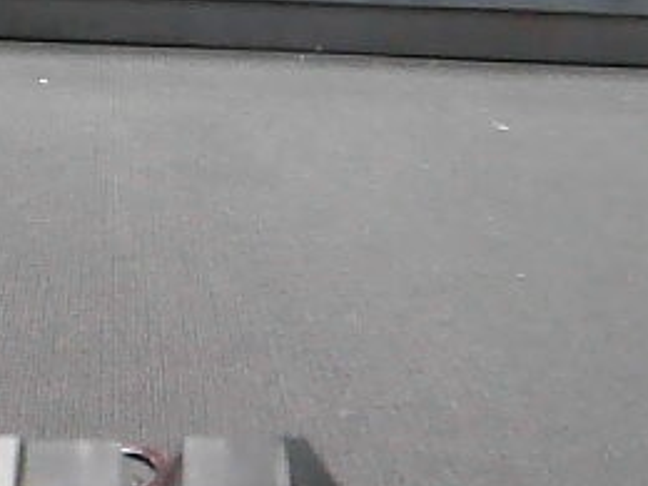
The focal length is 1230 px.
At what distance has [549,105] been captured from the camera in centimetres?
85.3

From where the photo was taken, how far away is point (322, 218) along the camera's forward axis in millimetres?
653

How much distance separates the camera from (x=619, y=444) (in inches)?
18.42

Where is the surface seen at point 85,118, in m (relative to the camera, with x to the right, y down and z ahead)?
(-0.155, -0.082, 0.793)

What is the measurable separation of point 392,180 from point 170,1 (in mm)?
341

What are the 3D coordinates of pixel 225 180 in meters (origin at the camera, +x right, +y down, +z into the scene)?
(-0.056, -0.035, 0.699)

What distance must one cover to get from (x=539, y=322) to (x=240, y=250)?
0.149 m

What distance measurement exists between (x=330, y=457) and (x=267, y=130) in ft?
1.216

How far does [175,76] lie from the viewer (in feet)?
2.931

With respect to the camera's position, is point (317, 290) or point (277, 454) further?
point (317, 290)

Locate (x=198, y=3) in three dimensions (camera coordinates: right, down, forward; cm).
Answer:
(-9.9, -19.1, 96.9)

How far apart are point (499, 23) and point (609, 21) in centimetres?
8.3

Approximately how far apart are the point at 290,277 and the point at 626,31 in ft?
1.698

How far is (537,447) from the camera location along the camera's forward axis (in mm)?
461

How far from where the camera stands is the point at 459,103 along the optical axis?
0.848 m

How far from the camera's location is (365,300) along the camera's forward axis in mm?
565

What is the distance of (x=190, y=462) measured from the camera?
0.108m

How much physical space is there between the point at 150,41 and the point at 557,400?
0.573m

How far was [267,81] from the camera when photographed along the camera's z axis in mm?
890
